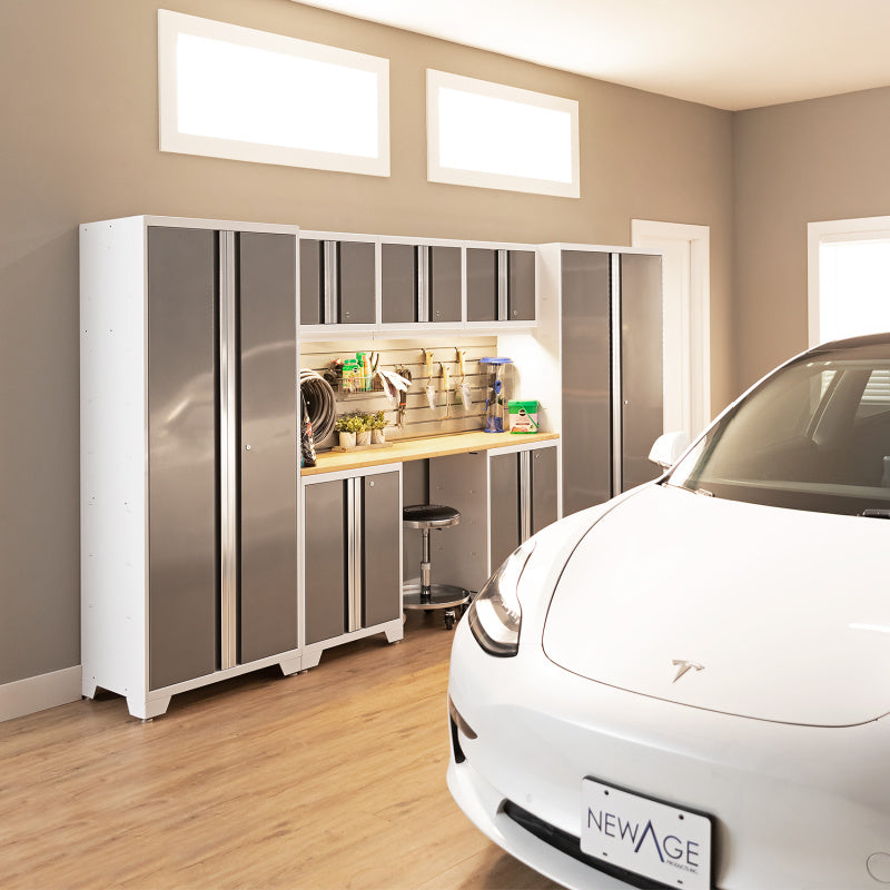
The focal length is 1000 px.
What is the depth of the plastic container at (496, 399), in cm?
523.4
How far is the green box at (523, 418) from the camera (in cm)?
506.6
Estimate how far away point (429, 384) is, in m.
5.04
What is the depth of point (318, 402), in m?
4.30
